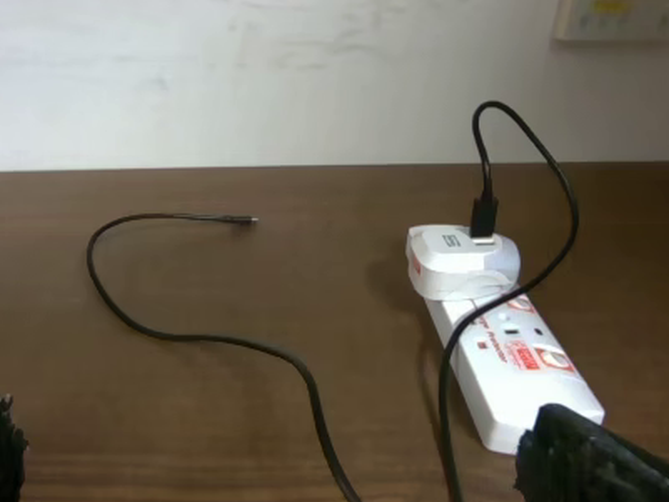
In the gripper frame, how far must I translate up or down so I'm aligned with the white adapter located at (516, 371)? down 12.9 centimetres
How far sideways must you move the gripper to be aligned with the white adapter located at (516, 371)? right 13.5 centimetres
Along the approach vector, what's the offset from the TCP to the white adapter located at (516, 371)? 17.4 centimetres
